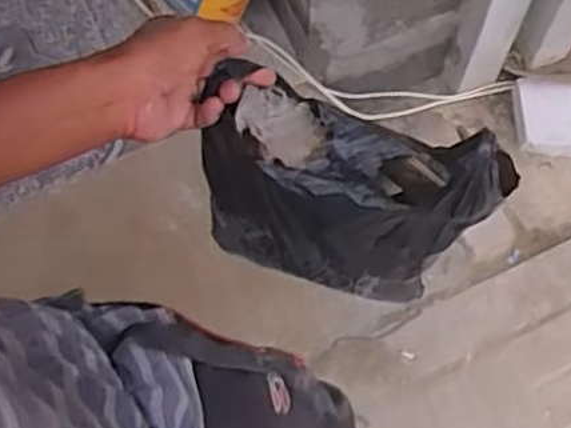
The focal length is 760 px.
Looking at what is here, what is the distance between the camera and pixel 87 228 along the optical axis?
1402 millimetres

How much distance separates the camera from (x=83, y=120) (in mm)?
495

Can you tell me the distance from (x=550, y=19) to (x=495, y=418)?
32.20 inches

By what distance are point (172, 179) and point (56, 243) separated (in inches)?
8.86

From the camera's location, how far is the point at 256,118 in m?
0.680

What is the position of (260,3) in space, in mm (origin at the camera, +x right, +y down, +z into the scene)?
(-51, -431, 1528)

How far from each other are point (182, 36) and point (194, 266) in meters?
0.914

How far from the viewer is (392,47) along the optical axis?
149.5 centimetres

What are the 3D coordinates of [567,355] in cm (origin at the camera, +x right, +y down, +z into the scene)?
(55.5, 28.0, 146.9)

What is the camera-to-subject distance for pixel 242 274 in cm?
142.0

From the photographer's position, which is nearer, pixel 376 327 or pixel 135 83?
pixel 135 83

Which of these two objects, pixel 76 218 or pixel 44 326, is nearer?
pixel 44 326

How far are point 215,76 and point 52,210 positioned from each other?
88.8 cm

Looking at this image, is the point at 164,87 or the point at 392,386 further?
the point at 392,386

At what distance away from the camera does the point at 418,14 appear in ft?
4.686

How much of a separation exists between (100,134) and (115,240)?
3.024ft

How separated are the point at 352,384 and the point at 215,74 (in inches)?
37.96

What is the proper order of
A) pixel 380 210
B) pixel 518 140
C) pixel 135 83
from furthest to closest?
pixel 518 140
pixel 380 210
pixel 135 83

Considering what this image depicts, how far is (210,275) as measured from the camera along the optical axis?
141.6 cm

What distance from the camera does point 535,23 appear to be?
156.8cm

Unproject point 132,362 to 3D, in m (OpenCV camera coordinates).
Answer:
(-0.112, 0.109, 0.595)

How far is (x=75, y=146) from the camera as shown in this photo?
19.82 inches

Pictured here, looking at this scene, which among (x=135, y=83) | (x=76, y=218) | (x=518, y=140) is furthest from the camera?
(x=518, y=140)
